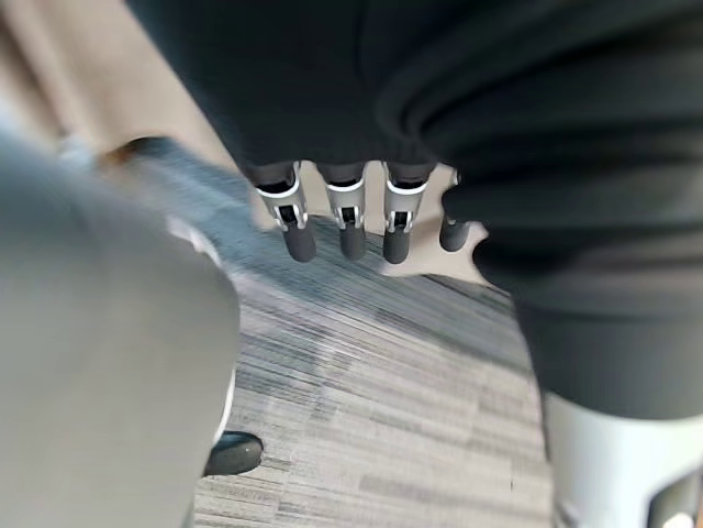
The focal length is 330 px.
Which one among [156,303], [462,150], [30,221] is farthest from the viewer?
[156,303]

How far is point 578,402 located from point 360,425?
2.082ft

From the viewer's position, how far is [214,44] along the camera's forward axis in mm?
61

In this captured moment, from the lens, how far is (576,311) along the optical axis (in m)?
0.060

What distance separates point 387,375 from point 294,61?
0.652 metres

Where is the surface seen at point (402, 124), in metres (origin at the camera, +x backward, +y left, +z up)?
(-0.070, -0.009, 0.031)

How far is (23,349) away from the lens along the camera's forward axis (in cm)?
11.3

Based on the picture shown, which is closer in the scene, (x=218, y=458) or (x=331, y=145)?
(x=331, y=145)

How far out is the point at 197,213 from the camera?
54.7cm

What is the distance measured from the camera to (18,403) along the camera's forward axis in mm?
109

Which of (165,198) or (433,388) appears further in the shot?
(433,388)

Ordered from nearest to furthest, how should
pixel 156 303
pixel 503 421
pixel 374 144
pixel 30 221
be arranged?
pixel 374 144 → pixel 30 221 → pixel 156 303 → pixel 503 421

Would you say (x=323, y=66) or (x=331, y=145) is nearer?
(x=323, y=66)

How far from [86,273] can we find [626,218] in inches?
7.16

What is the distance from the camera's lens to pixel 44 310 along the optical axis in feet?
0.401

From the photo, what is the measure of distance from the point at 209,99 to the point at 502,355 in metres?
0.812

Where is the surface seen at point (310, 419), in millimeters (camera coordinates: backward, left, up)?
(-611, 92, -266)

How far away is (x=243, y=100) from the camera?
0.244 feet

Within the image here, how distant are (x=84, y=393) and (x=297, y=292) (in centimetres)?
46.9

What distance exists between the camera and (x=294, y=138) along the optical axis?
85 millimetres

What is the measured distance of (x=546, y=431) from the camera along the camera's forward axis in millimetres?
85

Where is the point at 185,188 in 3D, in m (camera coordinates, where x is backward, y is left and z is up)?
(-0.540, 0.285, 0.139)

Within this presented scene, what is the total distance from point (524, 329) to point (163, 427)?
0.179 m
